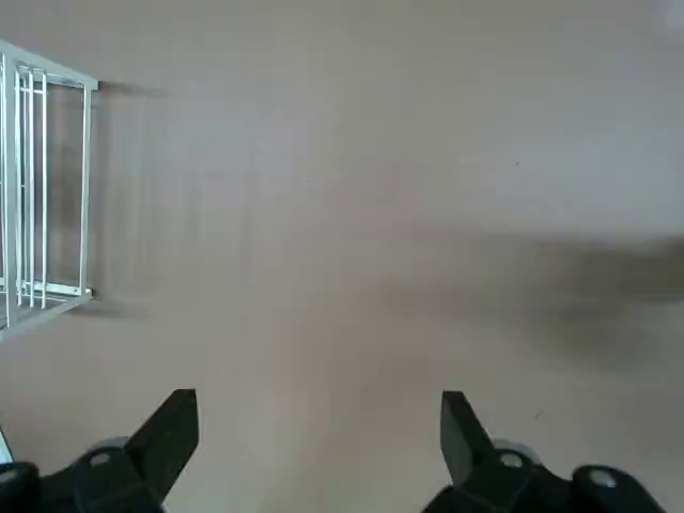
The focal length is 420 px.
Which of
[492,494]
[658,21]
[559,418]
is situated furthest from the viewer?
[559,418]

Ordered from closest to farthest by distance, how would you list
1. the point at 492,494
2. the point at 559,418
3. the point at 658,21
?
the point at 492,494, the point at 658,21, the point at 559,418

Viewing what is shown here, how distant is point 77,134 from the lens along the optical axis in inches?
22.80

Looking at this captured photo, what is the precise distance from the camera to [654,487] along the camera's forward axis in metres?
0.68

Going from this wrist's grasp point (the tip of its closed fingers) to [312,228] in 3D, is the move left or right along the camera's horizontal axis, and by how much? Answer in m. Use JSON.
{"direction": "left", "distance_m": 0.037}

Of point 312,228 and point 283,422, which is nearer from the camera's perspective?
point 312,228

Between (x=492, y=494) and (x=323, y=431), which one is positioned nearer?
(x=492, y=494)

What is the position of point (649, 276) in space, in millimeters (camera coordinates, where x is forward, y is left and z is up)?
(614, -456, -21)

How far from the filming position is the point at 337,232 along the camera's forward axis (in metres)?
0.60

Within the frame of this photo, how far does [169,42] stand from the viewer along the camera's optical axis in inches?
21.96

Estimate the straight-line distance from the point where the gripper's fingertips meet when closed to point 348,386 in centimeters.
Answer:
51.2

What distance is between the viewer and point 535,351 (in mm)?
636

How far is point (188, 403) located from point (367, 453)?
1.963 feet

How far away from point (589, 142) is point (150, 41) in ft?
2.05

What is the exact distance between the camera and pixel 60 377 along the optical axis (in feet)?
2.12

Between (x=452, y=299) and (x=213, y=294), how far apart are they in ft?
1.18

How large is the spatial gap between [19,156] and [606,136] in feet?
2.68

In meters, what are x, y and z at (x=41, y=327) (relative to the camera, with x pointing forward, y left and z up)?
(0.633, 0.466, -0.101)

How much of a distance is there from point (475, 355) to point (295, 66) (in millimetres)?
496

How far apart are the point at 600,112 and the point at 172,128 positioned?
598mm

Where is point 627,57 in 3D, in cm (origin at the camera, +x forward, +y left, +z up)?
(55.9, -38.6, 27.9)

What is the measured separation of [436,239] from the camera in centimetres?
60.6

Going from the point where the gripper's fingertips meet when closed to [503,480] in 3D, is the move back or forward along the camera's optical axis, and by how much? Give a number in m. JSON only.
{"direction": "back", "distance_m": 0.067}

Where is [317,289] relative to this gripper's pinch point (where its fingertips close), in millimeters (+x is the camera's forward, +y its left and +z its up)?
(464, 30, 11)

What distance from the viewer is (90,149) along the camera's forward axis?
58.4cm

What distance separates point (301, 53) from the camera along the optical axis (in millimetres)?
560
